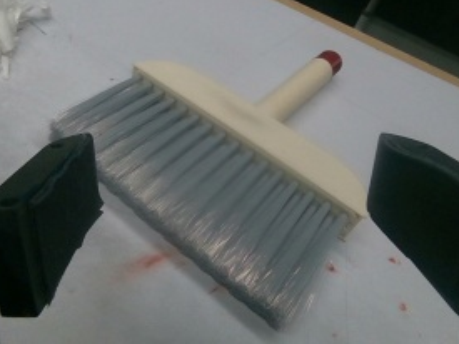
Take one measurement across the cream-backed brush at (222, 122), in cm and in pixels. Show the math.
Real size ≈ 15.6 cm
Edge pixels: (149, 60), (350, 231)
Size in the image = √((350 − 149)² + (231 − 60)²) = 264 px
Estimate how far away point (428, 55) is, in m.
1.52
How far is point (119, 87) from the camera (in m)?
0.22
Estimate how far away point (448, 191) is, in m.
0.07
